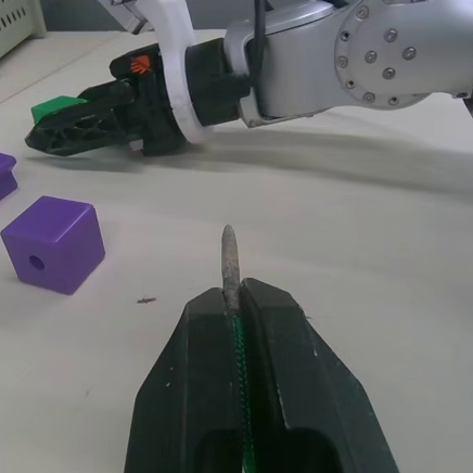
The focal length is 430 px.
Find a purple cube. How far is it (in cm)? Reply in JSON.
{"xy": [53, 242], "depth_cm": 17.1}
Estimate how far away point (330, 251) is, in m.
0.194
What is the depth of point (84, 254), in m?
0.187
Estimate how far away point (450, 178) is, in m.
0.239
